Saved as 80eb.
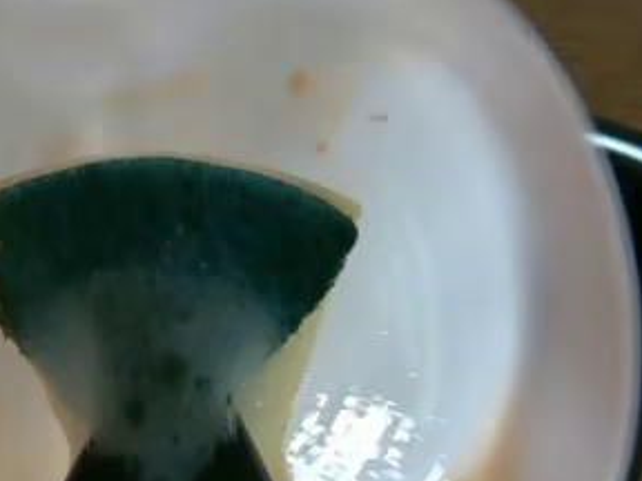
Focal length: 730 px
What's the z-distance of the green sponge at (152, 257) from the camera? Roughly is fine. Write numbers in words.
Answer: eight centimetres
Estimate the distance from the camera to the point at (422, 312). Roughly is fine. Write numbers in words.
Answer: eighteen centimetres
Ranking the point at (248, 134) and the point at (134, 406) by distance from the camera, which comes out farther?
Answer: the point at (248, 134)
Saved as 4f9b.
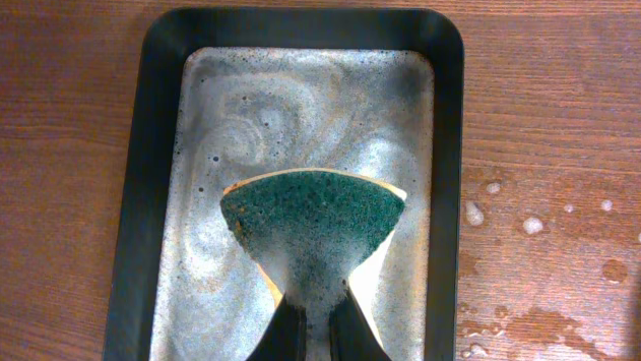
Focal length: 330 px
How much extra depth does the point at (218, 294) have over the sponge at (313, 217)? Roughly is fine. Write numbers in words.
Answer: thirteen centimetres
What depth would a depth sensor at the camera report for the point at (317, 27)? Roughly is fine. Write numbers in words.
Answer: twenty centimetres
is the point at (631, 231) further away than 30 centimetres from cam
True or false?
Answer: false
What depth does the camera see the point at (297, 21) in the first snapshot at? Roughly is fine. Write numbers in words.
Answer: fifteen centimetres
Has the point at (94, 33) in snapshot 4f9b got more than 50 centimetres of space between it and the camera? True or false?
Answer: false
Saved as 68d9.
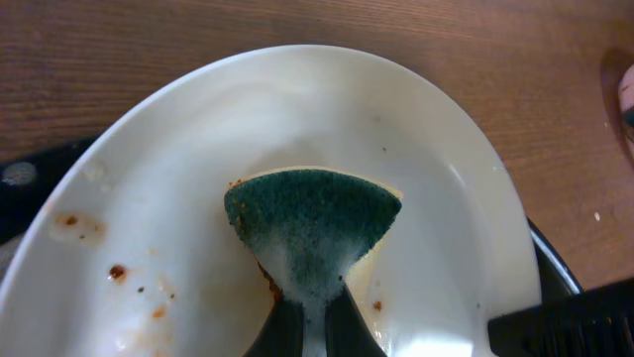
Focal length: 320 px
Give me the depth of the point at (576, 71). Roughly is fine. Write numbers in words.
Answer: thirty centimetres
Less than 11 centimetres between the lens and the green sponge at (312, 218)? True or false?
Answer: true
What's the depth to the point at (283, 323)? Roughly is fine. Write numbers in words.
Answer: seven centimetres
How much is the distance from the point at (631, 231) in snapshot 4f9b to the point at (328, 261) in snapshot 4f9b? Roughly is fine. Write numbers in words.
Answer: twenty-two centimetres
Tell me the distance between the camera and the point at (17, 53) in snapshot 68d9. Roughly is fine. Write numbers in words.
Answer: eleven centimetres
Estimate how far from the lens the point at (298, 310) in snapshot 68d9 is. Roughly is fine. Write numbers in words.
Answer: eight centimetres
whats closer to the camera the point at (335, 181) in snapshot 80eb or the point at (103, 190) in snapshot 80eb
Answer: the point at (103, 190) in snapshot 80eb
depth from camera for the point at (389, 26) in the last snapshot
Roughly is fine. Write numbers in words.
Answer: twenty centimetres
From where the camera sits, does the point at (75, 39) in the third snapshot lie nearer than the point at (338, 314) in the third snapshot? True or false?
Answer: false
